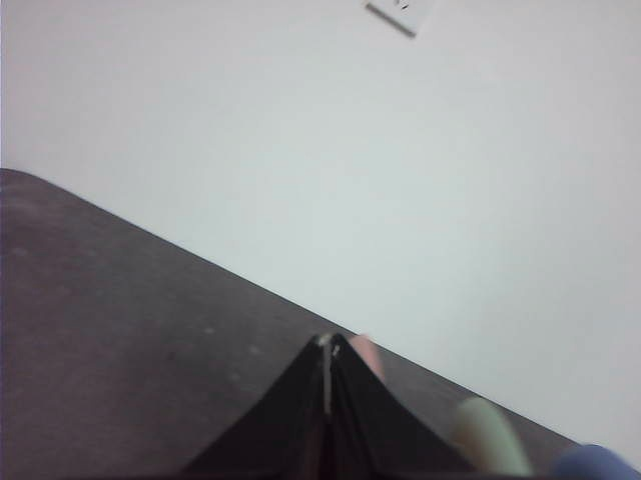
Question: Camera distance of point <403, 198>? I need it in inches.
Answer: about 30.3 in

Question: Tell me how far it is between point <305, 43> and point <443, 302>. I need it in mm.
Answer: about 499 mm

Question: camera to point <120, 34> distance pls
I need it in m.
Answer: about 0.669 m

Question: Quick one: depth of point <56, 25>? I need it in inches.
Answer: about 25.9 in

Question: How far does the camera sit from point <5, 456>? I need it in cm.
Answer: about 31.7 cm

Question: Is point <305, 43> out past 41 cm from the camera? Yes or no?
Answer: yes

